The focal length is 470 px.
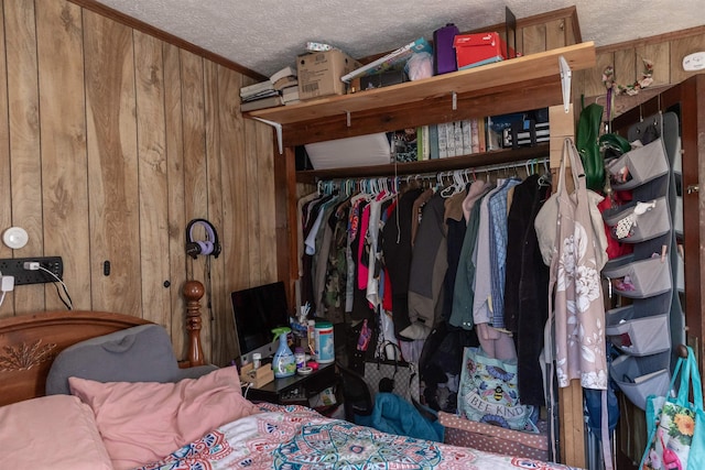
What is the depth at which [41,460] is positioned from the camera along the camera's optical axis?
1.29 meters

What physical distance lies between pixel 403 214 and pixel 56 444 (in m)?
1.98

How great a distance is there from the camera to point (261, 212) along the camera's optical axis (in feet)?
9.98

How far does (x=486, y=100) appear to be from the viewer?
7.86 ft

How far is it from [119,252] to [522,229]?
6.37 feet

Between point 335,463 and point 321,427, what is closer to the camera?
point 335,463

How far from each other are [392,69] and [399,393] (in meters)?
2.02

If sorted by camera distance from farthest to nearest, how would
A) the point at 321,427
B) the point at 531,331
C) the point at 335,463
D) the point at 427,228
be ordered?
the point at 427,228 > the point at 531,331 > the point at 321,427 > the point at 335,463

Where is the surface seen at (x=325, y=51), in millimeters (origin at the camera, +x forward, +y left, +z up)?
(2471, 143, 976)

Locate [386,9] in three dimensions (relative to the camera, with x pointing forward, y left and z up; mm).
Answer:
(2178, -157, 1056)

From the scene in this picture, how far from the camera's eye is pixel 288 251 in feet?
10.2

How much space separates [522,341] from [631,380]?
0.55 m

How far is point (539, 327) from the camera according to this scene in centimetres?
223

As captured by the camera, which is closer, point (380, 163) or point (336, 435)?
point (336, 435)

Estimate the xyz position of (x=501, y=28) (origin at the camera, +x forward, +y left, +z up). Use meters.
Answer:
(2.40, -0.77, 1.07)

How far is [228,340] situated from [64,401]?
127 cm

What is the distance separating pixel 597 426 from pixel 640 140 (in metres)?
1.45

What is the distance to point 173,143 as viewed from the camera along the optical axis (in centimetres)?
244

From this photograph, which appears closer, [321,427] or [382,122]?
[321,427]

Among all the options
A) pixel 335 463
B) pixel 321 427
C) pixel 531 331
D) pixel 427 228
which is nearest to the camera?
pixel 335 463

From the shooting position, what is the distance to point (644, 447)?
2234 mm

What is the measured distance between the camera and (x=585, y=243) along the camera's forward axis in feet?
6.62

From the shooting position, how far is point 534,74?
7.27 feet
